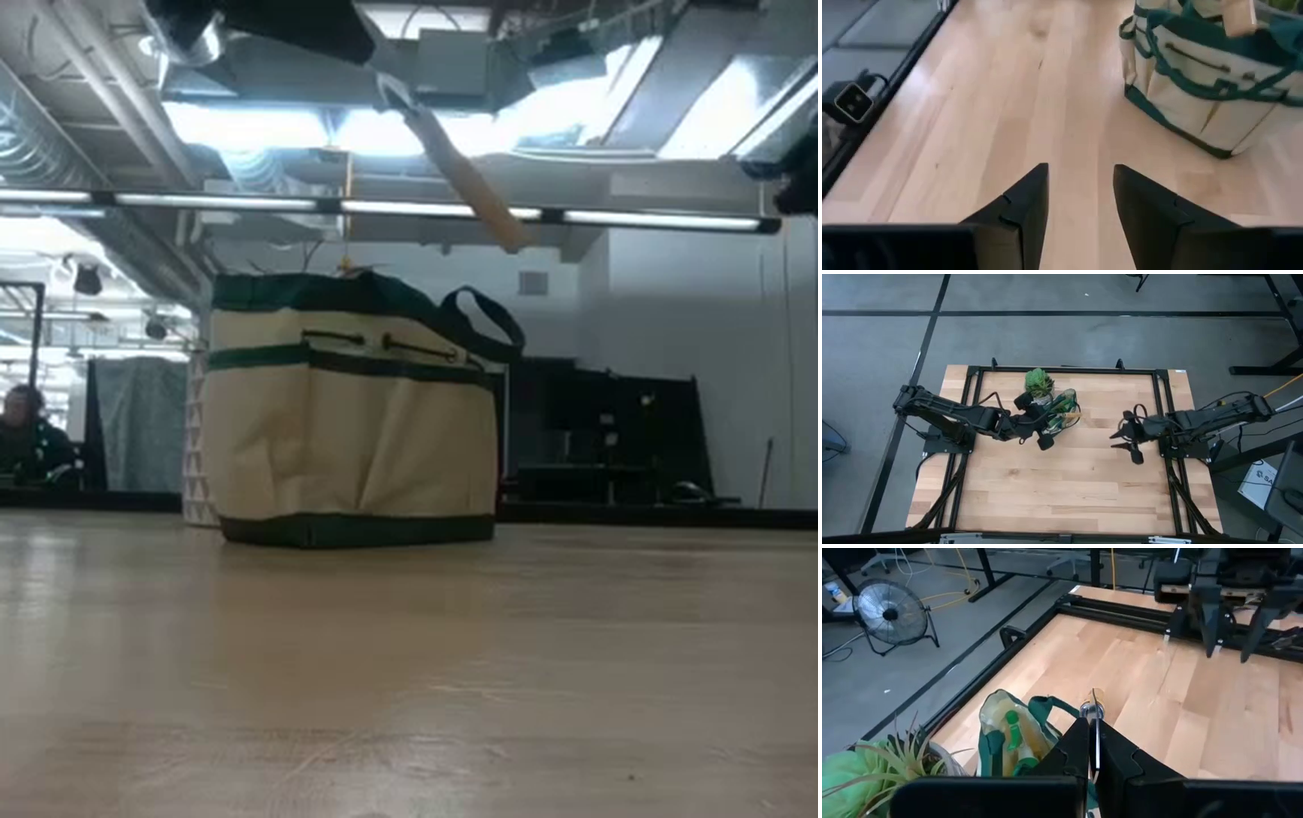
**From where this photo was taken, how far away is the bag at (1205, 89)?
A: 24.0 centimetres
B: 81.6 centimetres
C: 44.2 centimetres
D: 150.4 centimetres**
A: 24.0 centimetres

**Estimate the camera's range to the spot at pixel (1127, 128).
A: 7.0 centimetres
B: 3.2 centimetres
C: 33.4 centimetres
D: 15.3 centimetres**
C: 33.4 centimetres

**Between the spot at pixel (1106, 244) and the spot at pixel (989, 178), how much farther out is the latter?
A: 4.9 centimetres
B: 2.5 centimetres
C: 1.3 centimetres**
A: 4.9 centimetres

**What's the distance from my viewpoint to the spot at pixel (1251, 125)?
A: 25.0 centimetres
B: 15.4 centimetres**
A: 25.0 centimetres

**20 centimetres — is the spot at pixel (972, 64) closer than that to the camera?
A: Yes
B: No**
B: No

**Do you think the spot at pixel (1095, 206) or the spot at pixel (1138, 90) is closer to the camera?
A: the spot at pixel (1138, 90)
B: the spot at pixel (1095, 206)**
B: the spot at pixel (1095, 206)

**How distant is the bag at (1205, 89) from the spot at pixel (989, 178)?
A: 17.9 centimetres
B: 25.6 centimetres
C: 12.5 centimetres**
B: 25.6 centimetres

